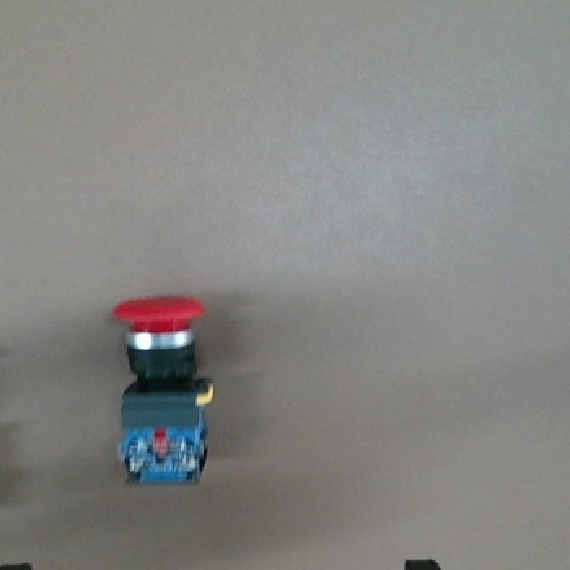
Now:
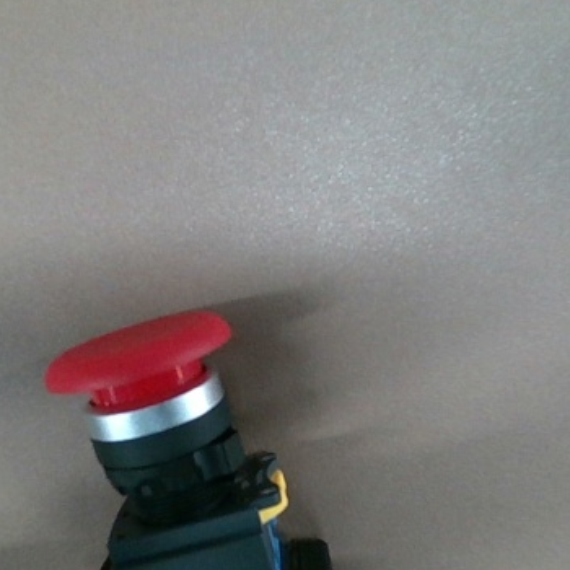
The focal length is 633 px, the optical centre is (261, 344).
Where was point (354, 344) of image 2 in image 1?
[263, 324]
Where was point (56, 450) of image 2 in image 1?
[110, 363]
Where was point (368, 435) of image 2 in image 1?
[266, 371]
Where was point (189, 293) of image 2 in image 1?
[184, 292]
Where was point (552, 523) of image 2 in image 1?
[357, 426]
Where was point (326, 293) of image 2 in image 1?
[251, 298]
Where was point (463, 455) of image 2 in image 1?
[313, 386]
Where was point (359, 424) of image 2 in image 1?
[262, 365]
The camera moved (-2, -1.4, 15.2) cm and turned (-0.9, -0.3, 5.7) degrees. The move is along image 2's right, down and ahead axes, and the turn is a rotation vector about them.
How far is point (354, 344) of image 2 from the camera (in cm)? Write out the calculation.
Same point in image 1: (263, 324)
Lens distortion: small
Corrected for the turn = (263, 324) rotated by (0.9, 0.3, -5.7) degrees = (264, 314)
Parallax in x = 264 − 354 = -90 px
Pixels from centre = 264 − 261 = 3 px
Depth = (focal length × move right − pixels from centre × move ahead) ÷ parallax = (633 × (-2) − 3 × 15.2) ÷ (-90) = (-1266 − 45.6) ÷ (-90) = -1311.6 ÷ (-90) = 14.6 cm
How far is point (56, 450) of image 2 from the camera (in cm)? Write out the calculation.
Same point in image 1: (110, 363)
Lens distortion: small
Corrected for the turn = (110, 363) rotated by (0.9, 0.3, -5.7) degrees = (116, 368)
Parallax in y = 368 − 450 = -82 px
Pixels from centre = 368 − 344 = 24 px
Depth = (focal length × move down − pixels from centre × move ahead) ÷ parallax = (633 × (-1.4) − 24 × 15.2) ÷ (-82) = (-886.2 − 364.8) ÷ (-82) = -1251 ÷ (-82) = 15.3 cm
